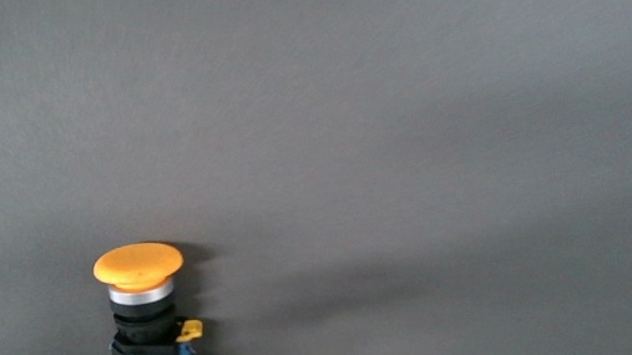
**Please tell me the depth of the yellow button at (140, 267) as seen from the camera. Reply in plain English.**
Roughly 21.2 cm.

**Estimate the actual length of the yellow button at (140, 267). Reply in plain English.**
close to 3.7 cm

